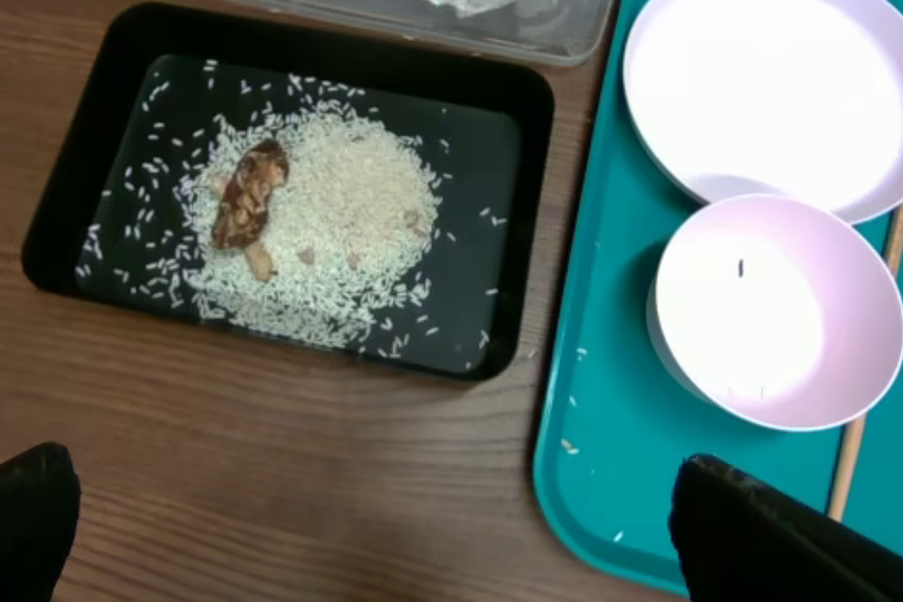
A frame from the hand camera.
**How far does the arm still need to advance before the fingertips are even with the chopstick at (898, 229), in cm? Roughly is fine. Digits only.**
26

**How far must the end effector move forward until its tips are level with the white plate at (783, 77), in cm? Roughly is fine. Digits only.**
33

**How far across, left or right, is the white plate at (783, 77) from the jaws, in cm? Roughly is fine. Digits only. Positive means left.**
-25

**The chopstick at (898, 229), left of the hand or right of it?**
right

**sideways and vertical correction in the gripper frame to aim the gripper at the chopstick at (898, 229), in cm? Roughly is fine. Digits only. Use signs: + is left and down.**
[-30, 7]

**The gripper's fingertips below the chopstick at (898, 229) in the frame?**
yes

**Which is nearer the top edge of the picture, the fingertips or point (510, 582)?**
the fingertips

